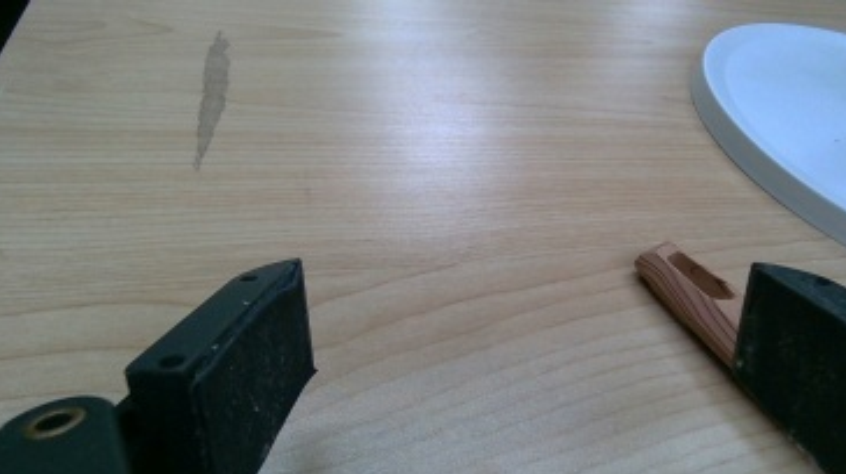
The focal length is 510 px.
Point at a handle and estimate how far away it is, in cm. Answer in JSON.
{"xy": [698, 296], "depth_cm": 15.4}
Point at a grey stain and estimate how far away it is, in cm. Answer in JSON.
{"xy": [217, 61], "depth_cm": 21.0}
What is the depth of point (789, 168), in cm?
20.9
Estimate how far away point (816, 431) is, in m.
0.084
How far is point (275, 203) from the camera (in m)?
0.166
